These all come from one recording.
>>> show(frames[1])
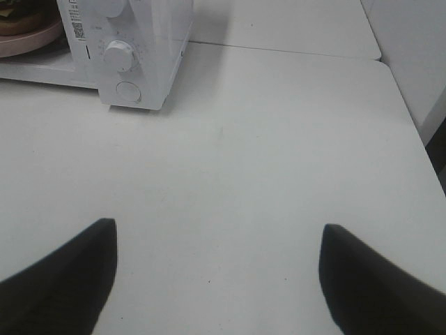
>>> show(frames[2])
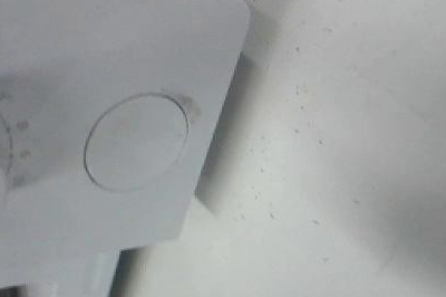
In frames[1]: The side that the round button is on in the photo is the left.
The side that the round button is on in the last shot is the left.
